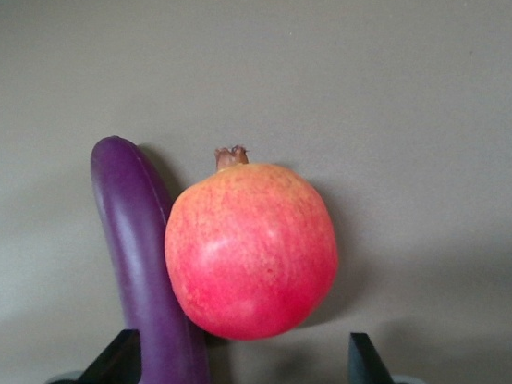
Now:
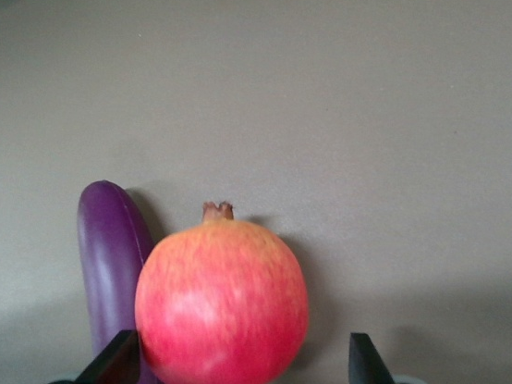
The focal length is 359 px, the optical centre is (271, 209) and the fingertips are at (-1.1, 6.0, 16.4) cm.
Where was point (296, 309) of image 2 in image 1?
[329, 244]
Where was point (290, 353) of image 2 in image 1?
[329, 287]
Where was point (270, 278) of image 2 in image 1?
[302, 217]
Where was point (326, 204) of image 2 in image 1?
[342, 139]
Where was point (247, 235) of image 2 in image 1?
[271, 176]
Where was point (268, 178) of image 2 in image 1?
[280, 119]
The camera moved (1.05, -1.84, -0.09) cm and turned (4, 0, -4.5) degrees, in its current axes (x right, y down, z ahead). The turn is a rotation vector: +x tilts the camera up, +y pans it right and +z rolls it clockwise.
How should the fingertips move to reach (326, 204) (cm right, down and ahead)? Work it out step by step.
In image 1: (342, 139)
Lens distortion: small
With the camera's turn undone = (342, 139) rotated by (-4, 0, 4.5) degrees = (345, 170)
Disparity in y = 170 - 204 = -34 px
Pixels from centre = 170 - 209 = -39 px
Depth = (focal length * move down - pixels from centre * move ahead) / disparity = (359 * (-1.84) - (-39) * (-0.09)) / (-34) = (-660.56 - 3.51) / (-34) = -664.07 / (-34) = 19.5 cm
Right of the camera = (x - centre x) * depth / focal length = (326 - 271) * 19.5 / 359 = 3.0 cm
Down from the camera = (y - centre y) * depth / focal length = (204 - 209) * 19.5 / 359 = -0.3 cm
Offset = (right, down, depth) - fingertips = (3.0, -0.3, 19.5) - (-1.1, 6.0, 16.4) = (4.1, -6.3, 3.1) cm
Would closing now pinch that exact spot? no
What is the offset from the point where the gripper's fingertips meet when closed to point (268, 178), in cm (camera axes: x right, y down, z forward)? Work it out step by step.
In image 1: (280, 119)
Lens distortion: small
With the camera's turn undone = (280, 119) rotated by (-4, 0, 4.5) degrees = (286, 146)
Disparity in y = 146 - 178 = -32 px
Pixels from centre = 146 - 209 = -63 px
Depth = (focal length * move down - pixels from centre * move ahead) / disparity = (359 * (-1.84) - (-63) * (-0.09)) / (-32) = (-660.56 - 5.67) / (-32) = -666.23 / (-32) = 20.8 cm
Right of the camera = (x - centre x) * depth / focal length = (268 - 271) * 20.8 / 359 = -0.2 cm
Down from the camera = (y - centre y) * depth / focal length = (178 - 209) * 20.8 / 359 = -1.8 cm
Offset = (right, down, depth) - fingertips = (-0.2, -1.8, 20.8) - (-1.1, 6.0, 16.4) = (0.9, -7.8, 4.4) cm
Would closing now pinch that exact spot? no
